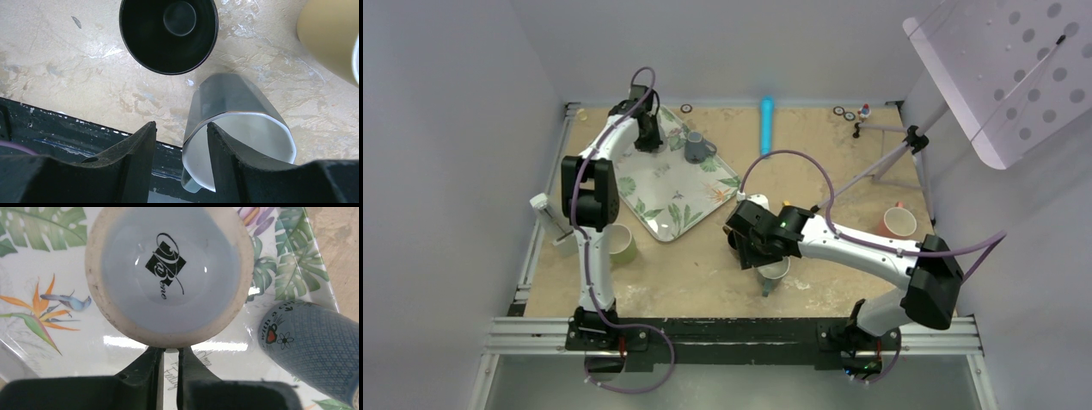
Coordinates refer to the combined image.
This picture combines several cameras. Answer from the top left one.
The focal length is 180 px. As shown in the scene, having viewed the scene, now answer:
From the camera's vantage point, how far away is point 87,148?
0.302 meters

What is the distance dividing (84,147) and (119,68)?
0.517ft

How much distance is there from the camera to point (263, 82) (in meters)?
0.222

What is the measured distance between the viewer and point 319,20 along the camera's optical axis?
0.142m

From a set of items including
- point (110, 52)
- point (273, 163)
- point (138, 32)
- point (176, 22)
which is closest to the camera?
point (273, 163)

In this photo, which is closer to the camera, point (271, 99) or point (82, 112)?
point (271, 99)

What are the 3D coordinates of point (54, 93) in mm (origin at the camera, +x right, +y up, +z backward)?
(-185, 15, -261)

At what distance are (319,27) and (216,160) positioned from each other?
0.128m

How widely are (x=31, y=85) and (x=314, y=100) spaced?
381mm

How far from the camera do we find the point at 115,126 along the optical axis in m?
0.279

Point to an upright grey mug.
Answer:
[237,106]

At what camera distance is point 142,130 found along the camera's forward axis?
0.389ft

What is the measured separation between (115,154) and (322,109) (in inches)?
10.11

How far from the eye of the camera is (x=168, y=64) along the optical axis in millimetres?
146

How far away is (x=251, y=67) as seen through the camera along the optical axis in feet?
0.707

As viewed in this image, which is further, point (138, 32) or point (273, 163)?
point (138, 32)

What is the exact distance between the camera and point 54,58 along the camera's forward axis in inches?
9.24

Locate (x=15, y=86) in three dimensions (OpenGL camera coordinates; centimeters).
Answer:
(-24.2, 2.5, -26.2)

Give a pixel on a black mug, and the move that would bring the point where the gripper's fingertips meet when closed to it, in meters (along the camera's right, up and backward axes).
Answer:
[169,34], offset (-0.012, 0.101, -0.049)
